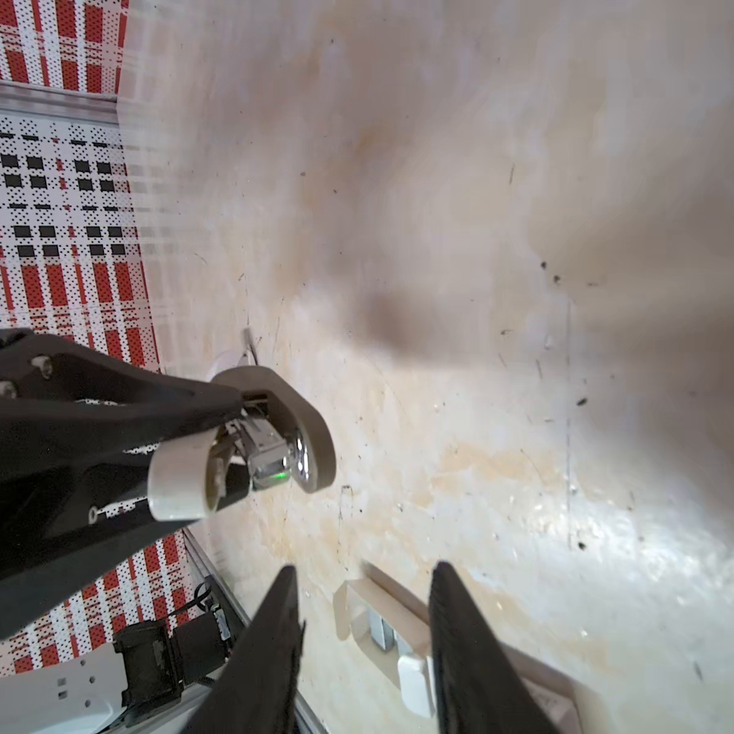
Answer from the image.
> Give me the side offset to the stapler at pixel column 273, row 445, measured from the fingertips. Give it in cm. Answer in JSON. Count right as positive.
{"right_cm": -2.7}
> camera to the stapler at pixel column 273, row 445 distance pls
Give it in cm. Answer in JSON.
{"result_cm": 13.7}
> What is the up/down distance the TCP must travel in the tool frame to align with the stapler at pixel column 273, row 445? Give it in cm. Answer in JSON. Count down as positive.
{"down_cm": -0.2}
